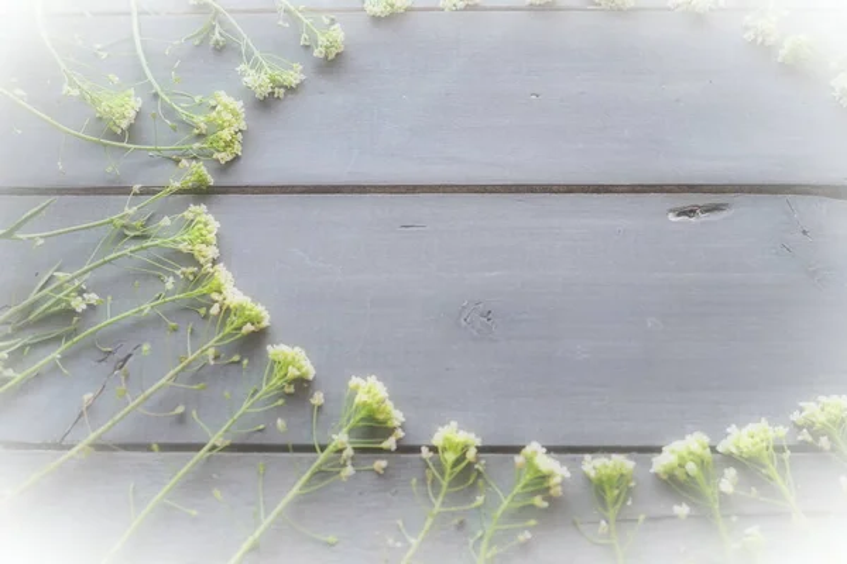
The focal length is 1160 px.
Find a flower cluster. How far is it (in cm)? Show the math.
Location: (753, 442)
Edges: (717, 449), (787, 433)
Apparent size = √((787 − 717)² + (449 − 433)²) = 72 px
Physical size ≈ 2.1 cm
Depth = focal length × physical size / apparent size = 1160 × 2.1 / 72 = 33.8 cm
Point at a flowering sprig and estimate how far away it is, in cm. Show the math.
Location: (693, 478)
Edges: (674, 442), (730, 559)
Apparent size = √((730 − 674)² + (559 − 442)²) = 130 px
Physical size ≈ 3.8 cm
Depth = focal length × physical size / apparent size = 1160 × 3.8 / 130 = 33.9 cm
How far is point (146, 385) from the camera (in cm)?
35.9
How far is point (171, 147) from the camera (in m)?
0.381
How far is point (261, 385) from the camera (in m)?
0.357
